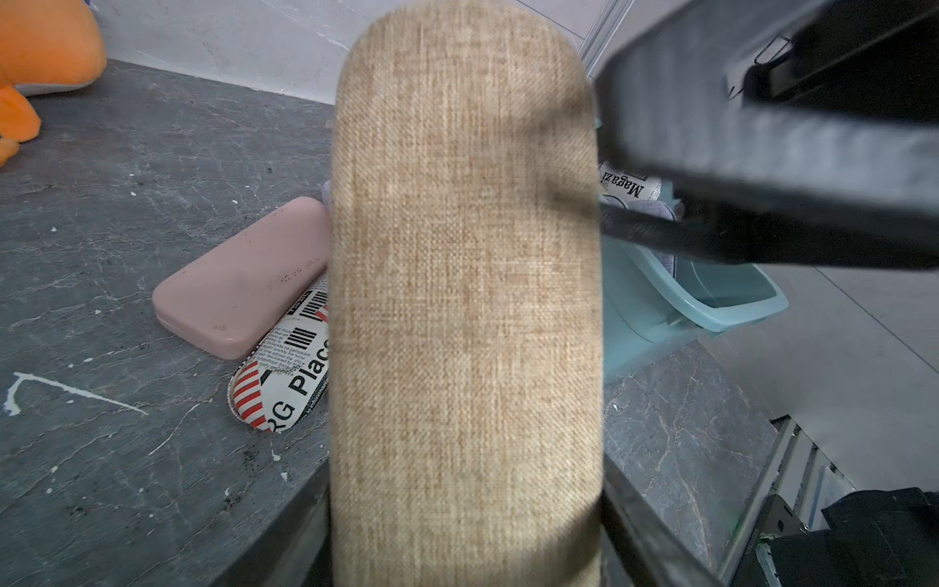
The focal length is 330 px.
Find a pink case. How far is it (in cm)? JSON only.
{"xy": [223, 300], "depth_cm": 23.7}
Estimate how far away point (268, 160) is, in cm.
38.9
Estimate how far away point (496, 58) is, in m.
0.068
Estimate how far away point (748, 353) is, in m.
0.575
